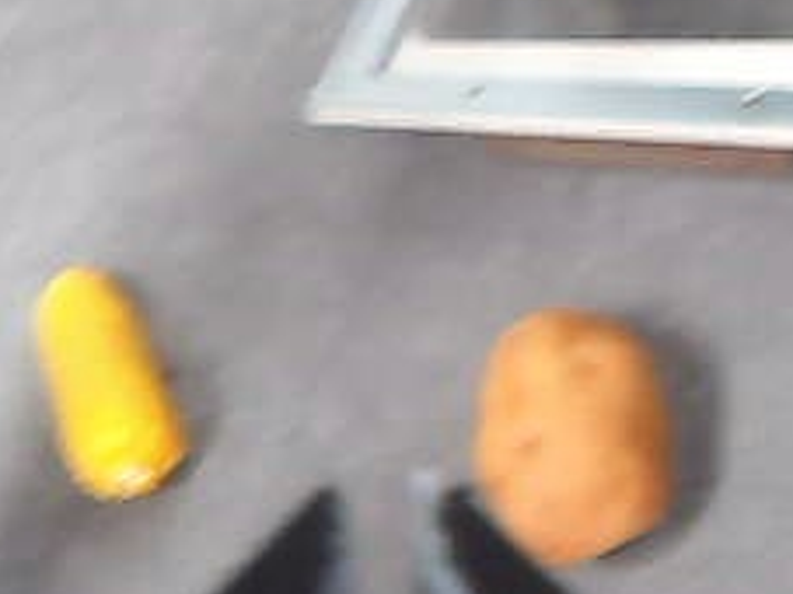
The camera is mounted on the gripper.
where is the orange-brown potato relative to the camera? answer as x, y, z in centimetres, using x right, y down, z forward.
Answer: (5.5, 6.9, 50.0)
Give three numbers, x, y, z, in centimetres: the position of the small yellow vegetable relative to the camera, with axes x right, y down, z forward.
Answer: (-12.4, 6.9, 66.2)
